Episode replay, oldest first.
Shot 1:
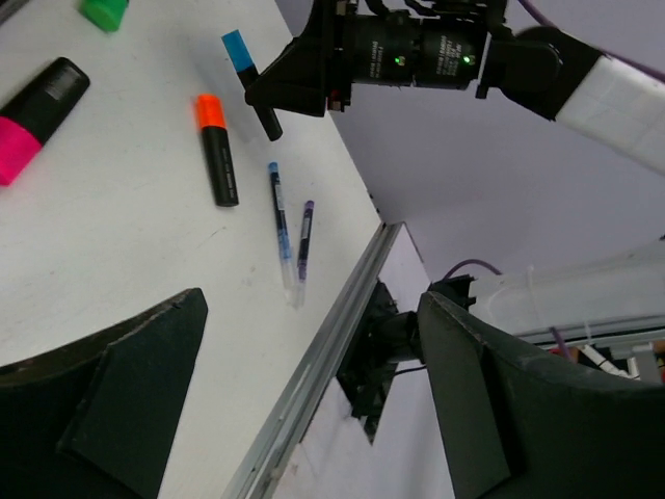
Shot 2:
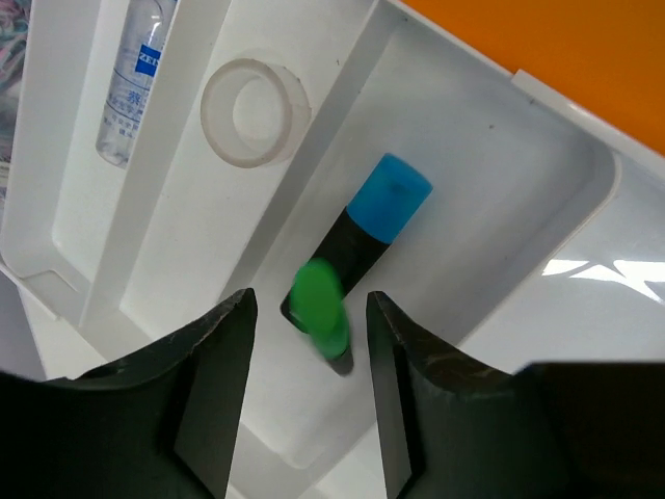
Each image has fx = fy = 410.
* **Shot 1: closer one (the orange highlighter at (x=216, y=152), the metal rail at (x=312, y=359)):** the orange highlighter
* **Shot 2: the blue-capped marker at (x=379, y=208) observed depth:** 0.180 m
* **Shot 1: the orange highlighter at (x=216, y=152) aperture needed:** 0.025 m
